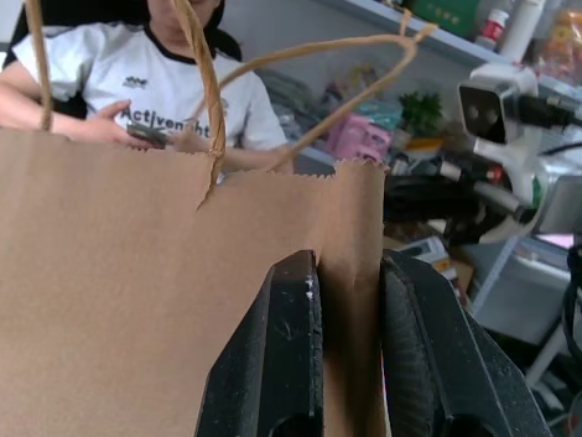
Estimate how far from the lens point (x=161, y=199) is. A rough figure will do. 13 cm
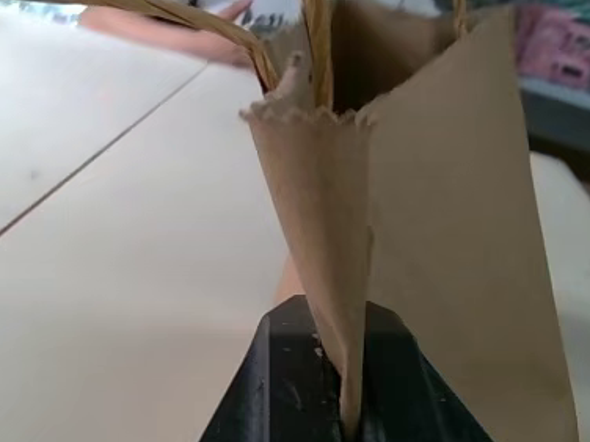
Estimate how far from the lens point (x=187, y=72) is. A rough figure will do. 66 cm
